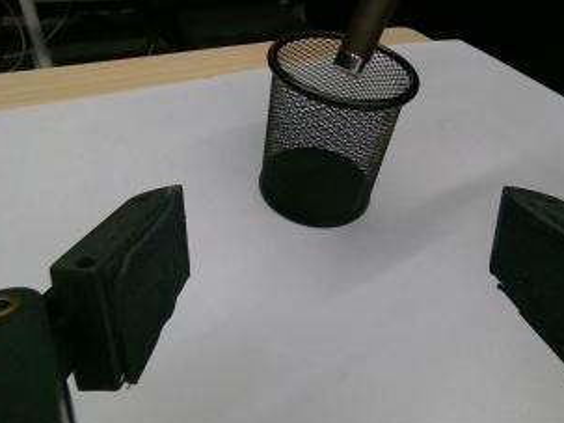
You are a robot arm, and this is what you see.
How far is the surface at (453, 97) from the surface at (92, 122)?
a. 1231 mm
b. 666 mm
c. 2275 mm
d. 361 mm
Answer: d. 361 mm
Estimate the distance from the camera to the surface at (38, 177).
a. 78 mm
b. 280 mm
c. 148 mm
d. 41 mm
Answer: b. 280 mm
Depth estimate for the surface at (80, 258), please.
a. 72 mm
b. 142 mm
c. 37 mm
Answer: a. 72 mm
